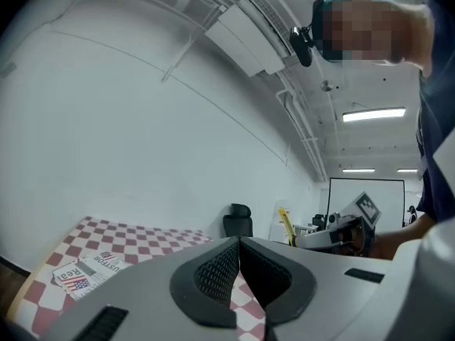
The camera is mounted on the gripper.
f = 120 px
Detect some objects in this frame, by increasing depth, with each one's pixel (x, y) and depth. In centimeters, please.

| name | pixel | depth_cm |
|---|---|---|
| black office chair | [239, 223] | 135.9 |
| black office chair | [319, 220] | 326.2 |

